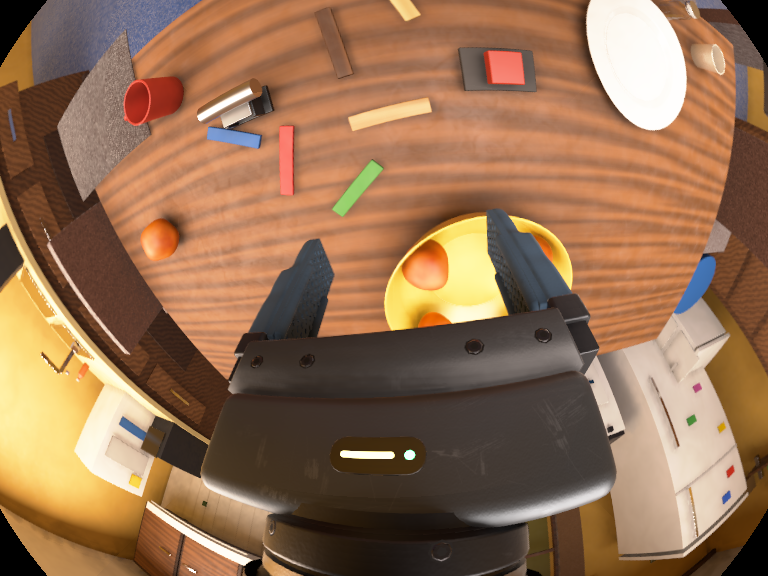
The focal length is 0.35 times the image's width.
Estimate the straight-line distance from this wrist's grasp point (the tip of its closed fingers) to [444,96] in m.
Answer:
0.336

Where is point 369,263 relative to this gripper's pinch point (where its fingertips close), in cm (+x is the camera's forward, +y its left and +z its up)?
(39.7, 4.2, 2.5)

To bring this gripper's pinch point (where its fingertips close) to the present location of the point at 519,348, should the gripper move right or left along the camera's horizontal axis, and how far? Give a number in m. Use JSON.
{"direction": "right", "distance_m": 0.020}

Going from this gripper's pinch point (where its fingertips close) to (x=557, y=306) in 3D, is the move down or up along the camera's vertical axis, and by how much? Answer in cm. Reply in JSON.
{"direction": "down", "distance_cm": 3.1}

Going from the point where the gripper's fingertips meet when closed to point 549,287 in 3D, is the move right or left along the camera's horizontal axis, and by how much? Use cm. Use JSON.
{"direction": "right", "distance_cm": 4.4}

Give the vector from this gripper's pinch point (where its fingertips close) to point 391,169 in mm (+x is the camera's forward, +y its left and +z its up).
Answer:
(269, -1, 174)

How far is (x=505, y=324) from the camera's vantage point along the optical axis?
6.2 cm

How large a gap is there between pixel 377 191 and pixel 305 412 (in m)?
0.439

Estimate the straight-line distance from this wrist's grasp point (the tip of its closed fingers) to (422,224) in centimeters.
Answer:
35.0

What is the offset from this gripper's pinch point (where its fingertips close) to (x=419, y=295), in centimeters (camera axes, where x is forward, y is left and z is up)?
(41.4, -6.4, -4.2)

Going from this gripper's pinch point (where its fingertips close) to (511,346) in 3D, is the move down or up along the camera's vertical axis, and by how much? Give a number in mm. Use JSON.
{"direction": "down", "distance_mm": 39}

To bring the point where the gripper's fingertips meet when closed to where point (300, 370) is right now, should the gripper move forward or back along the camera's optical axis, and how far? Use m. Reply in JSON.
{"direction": "back", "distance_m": 0.085}

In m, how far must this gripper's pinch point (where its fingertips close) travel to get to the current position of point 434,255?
0.256

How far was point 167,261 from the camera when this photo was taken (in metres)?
0.575

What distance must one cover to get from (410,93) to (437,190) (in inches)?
6.85

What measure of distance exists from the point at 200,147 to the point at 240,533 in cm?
298.9

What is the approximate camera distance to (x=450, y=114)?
35.0 cm

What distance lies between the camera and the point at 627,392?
4.084 ft

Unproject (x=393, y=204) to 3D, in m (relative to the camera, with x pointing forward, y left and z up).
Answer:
(0.462, -0.017, 0.149)

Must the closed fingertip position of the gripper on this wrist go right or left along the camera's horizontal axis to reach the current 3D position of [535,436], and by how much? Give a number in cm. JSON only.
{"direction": "right", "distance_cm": 1.6}
